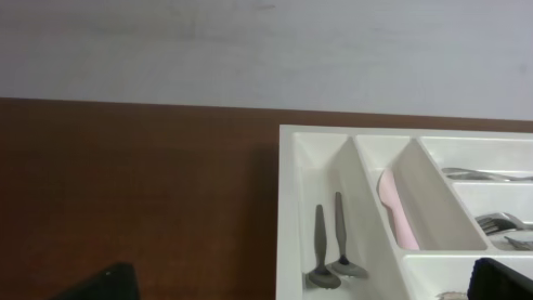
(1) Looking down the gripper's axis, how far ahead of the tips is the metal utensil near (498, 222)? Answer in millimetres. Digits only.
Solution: 228
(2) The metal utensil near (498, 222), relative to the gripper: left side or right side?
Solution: right
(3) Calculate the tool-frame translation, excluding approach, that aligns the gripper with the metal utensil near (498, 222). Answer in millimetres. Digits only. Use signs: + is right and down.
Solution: 202, 154
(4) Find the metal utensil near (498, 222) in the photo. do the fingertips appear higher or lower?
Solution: lower
